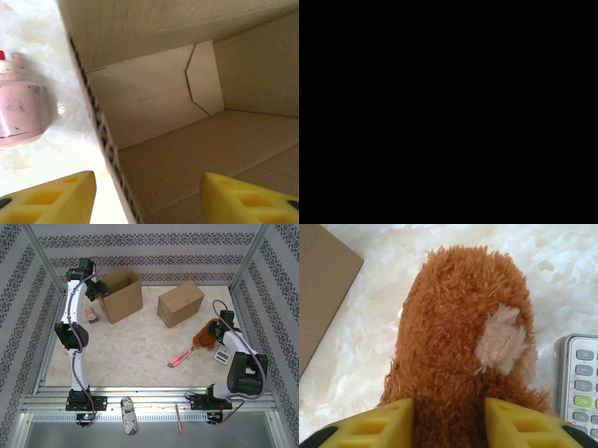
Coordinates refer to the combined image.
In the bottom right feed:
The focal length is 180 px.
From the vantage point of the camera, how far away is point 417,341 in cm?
9.4

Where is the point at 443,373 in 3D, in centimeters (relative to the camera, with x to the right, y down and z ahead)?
(-0.3, 1.7, 8.7)

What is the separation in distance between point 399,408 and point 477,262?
0.260 feet

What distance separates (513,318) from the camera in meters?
0.09

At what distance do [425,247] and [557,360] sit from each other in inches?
6.83

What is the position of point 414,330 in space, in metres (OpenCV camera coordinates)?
(-0.018, -0.004, 0.097)

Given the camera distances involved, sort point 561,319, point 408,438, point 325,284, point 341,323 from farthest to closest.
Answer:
1. point 341,323
2. point 325,284
3. point 561,319
4. point 408,438

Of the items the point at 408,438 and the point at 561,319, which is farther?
the point at 561,319

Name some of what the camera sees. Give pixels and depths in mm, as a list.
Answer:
- plush toy (462, 340): 88 mm

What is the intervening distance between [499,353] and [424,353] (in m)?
0.04

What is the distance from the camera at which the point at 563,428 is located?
62 millimetres

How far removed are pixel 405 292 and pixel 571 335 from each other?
161 millimetres

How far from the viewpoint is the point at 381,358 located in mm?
195

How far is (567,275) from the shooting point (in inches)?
6.40

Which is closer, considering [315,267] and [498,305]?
[498,305]

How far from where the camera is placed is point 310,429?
7.99 inches

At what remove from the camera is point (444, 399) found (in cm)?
8.4

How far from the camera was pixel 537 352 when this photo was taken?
158mm
